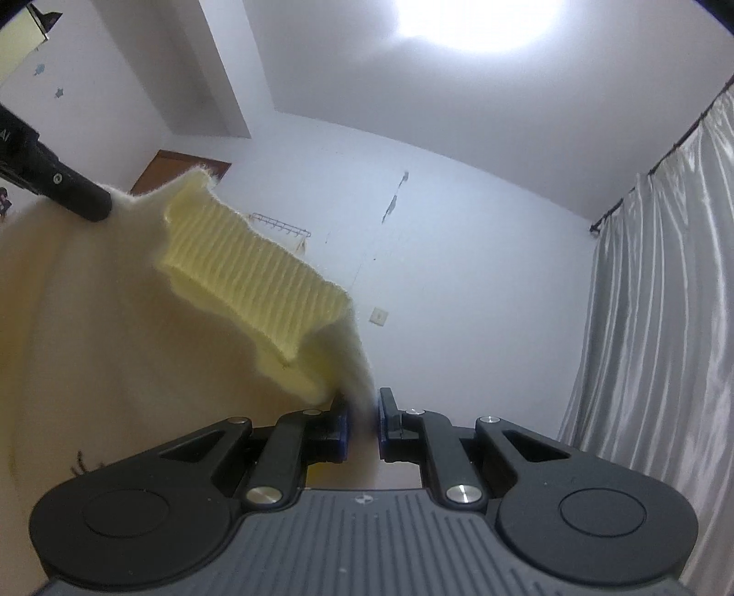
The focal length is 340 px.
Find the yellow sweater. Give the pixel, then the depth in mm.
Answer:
(257, 266), 121 mm

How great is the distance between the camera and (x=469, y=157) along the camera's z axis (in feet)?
6.92

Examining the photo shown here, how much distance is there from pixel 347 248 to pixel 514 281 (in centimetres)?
102.0

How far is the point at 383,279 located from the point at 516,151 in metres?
1.19

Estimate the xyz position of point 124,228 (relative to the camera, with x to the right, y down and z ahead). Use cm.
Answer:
(-10.4, -3.6, 11.8)

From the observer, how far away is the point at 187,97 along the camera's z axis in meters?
2.31

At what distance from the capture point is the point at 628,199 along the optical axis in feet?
4.98

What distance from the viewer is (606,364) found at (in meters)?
1.39

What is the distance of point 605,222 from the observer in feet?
5.98

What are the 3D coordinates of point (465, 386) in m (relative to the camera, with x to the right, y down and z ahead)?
(0.530, 0.392, 1.755)

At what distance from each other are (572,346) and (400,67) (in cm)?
192.6

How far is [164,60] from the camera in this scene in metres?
1.80

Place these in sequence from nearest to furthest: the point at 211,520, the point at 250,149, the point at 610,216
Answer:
the point at 211,520 < the point at 610,216 < the point at 250,149

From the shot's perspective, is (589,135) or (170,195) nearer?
(170,195)

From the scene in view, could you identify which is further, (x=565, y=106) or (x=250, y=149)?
(x=250, y=149)

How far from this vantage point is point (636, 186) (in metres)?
1.35

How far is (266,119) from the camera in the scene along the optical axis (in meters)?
2.40

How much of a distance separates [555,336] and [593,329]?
9.61 inches
